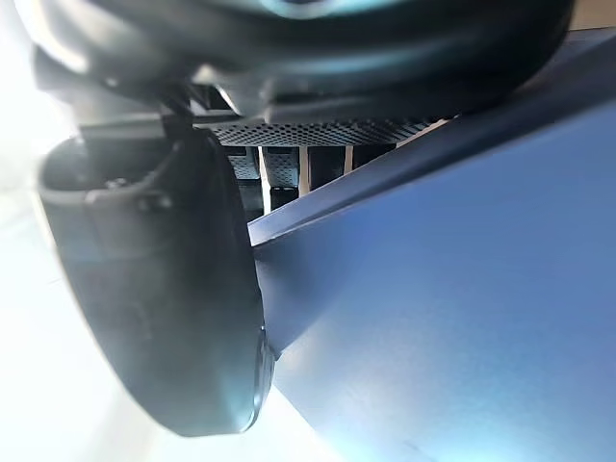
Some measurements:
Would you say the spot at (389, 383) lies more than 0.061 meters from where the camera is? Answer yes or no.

Yes.

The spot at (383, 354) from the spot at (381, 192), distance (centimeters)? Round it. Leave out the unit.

4

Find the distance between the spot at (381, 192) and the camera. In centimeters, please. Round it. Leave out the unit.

5

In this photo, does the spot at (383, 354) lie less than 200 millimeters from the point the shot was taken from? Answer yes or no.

Yes.

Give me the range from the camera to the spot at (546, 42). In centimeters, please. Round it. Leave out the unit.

5

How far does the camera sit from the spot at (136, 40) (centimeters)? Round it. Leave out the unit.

4

